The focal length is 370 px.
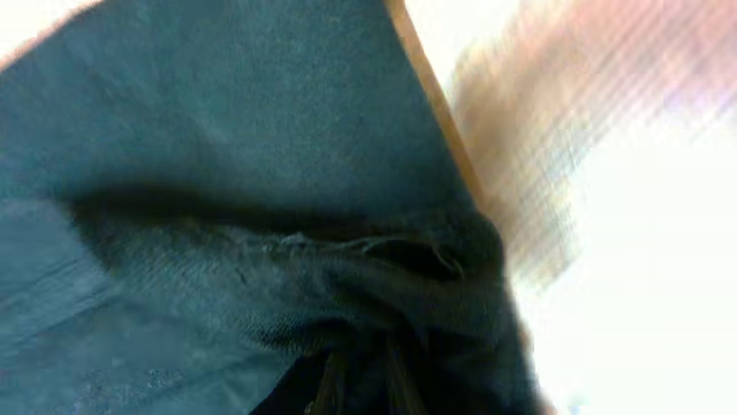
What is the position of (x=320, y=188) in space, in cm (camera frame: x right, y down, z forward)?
(-1.2, -0.5, 10.0)

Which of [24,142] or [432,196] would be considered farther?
[24,142]

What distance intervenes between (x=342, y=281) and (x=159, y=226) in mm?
59

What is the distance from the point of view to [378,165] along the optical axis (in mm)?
95

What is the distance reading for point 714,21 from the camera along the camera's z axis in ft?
0.22

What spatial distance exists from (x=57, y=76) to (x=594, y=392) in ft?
0.57

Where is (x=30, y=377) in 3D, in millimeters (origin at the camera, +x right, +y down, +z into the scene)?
(-122, 63, 135)

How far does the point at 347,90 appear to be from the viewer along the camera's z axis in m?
0.09

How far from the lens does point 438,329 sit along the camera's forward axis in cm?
9.6

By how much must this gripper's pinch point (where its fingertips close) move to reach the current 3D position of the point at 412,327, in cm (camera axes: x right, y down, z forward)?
(1.3, -0.3, 0.2)

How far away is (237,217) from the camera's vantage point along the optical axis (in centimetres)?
10.9

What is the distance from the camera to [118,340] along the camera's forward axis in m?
0.12

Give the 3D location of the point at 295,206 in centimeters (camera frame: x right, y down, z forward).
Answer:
(-1.9, 0.0, 10.4)

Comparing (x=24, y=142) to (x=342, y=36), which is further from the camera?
(x=24, y=142)

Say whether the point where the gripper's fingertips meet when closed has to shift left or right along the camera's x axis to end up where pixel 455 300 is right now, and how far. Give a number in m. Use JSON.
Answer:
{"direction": "right", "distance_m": 0.023}

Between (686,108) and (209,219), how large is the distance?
0.12m

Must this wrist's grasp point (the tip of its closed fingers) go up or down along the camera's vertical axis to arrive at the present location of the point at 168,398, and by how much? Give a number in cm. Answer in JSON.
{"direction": "down", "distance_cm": 2.9}

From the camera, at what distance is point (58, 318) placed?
5.05 inches

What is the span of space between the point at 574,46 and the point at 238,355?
0.388 feet

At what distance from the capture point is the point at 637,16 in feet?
0.23

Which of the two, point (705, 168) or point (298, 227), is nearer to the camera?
point (705, 168)

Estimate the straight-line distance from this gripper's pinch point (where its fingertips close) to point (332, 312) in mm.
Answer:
12

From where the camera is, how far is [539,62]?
0.08m

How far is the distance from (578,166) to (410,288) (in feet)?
0.16
